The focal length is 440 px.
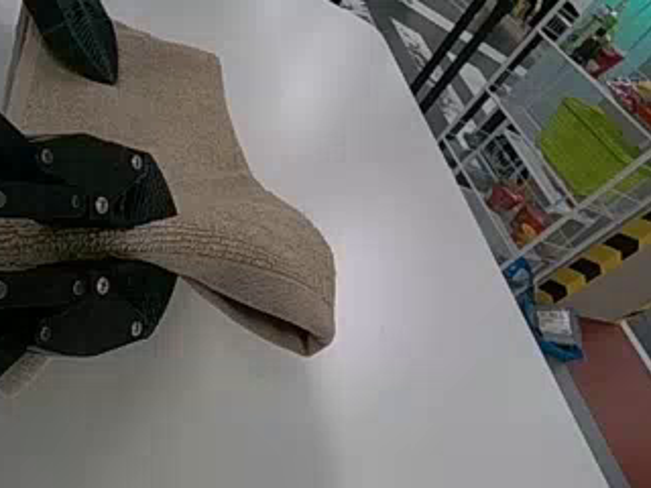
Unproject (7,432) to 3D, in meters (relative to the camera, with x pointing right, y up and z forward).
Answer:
(-0.144, -0.085, 0.199)

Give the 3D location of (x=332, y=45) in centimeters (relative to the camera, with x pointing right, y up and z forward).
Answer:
(1.1, 32.4, 71.7)

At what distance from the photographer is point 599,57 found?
160.1cm

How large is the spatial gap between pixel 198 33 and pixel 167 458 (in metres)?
0.467

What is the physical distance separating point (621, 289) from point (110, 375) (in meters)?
2.641

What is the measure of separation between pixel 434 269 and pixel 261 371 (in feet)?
0.791

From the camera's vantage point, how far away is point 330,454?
0.274 metres

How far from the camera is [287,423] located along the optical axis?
272mm

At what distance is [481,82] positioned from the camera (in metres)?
4.685

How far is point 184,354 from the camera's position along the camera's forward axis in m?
0.266

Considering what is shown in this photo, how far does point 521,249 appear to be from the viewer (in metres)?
1.572

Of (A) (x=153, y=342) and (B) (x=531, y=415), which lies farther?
(B) (x=531, y=415)

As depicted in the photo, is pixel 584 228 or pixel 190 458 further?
pixel 584 228

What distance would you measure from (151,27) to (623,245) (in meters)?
2.131

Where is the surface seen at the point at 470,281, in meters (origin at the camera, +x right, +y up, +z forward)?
(0.159, -0.041, 0.484)

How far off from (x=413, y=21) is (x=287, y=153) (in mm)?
5003

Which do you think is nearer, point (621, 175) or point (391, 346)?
point (391, 346)

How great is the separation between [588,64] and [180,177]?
1803 millimetres

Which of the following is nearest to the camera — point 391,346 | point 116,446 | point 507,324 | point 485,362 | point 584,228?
point 116,446

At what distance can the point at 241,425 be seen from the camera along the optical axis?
0.257m

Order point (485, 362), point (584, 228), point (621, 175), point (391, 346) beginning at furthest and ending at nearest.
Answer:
point (584, 228), point (621, 175), point (485, 362), point (391, 346)

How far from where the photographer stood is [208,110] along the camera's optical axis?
15.39 inches

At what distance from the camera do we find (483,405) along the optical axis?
1.219 feet
